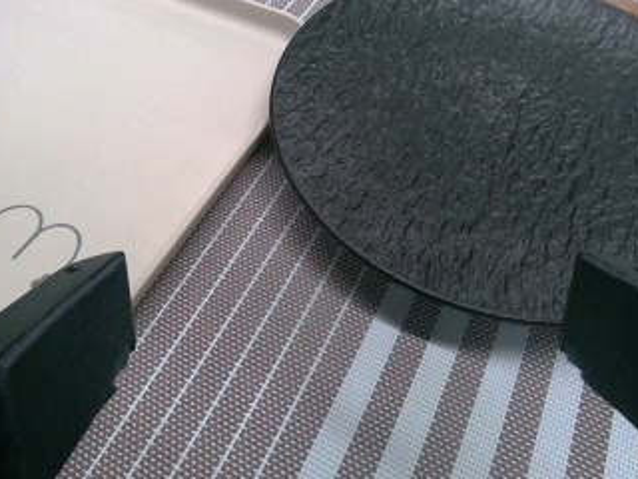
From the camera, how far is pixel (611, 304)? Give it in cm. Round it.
8 centimeters
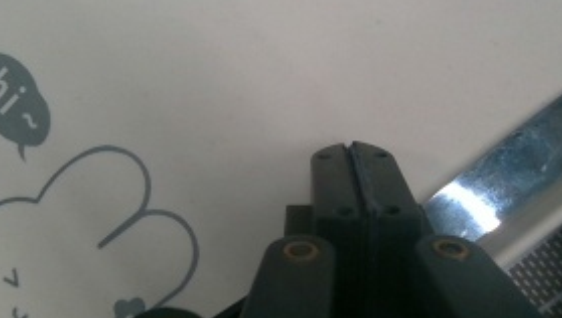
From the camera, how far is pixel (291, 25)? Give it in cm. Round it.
12 centimeters
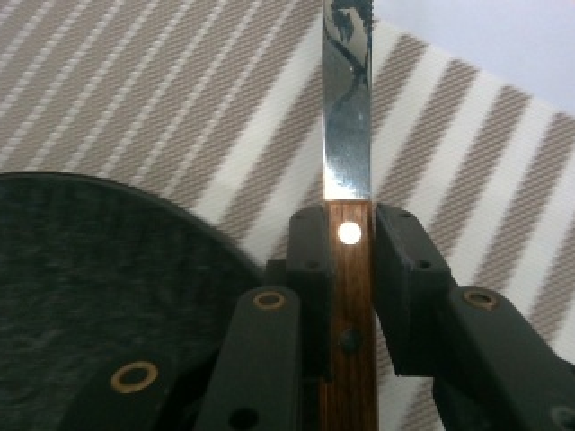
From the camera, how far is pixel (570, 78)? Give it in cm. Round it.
14 centimeters
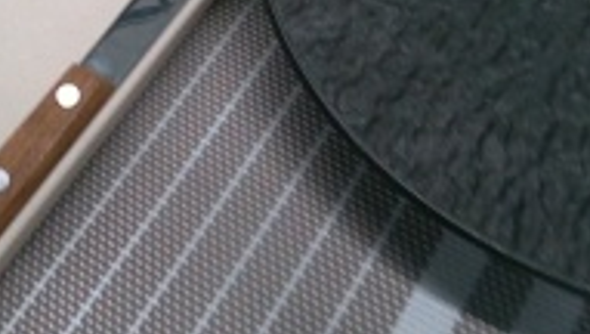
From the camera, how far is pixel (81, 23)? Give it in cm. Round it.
19 centimeters
